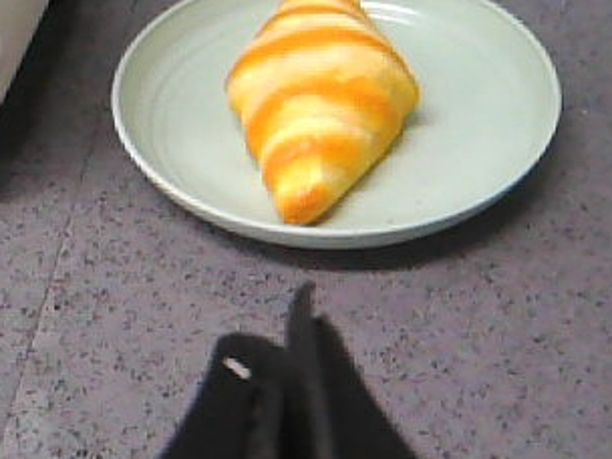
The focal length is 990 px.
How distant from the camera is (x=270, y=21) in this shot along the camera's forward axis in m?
0.452

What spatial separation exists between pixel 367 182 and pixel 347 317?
0.225 ft

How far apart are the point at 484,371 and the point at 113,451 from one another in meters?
0.132

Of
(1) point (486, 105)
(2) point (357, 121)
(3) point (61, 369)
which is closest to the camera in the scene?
(3) point (61, 369)

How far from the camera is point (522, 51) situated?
0.456 m

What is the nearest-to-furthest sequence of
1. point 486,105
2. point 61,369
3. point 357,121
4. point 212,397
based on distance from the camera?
point 212,397, point 61,369, point 357,121, point 486,105

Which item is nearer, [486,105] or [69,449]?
[69,449]

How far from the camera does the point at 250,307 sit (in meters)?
0.383

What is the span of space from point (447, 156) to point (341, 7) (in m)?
0.083

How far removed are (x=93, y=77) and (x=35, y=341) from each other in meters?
0.165

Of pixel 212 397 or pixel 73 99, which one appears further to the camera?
pixel 73 99

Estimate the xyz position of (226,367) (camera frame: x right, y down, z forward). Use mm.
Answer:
(-8, 14, 104)

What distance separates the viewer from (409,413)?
13.78 inches

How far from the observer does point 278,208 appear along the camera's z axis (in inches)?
15.68

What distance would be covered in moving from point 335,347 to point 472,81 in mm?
373

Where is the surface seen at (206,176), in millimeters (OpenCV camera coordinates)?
(-43, -23, 428)

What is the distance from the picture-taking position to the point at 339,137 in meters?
0.399

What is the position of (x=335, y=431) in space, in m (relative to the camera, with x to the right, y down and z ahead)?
(0.003, 0.018, 0.090)

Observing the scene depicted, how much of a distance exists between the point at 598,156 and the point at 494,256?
8.1cm

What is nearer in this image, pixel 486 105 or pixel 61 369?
pixel 61 369

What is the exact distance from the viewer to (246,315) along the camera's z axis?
15.01 inches

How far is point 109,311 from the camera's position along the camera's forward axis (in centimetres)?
38.2

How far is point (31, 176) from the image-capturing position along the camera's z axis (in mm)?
437
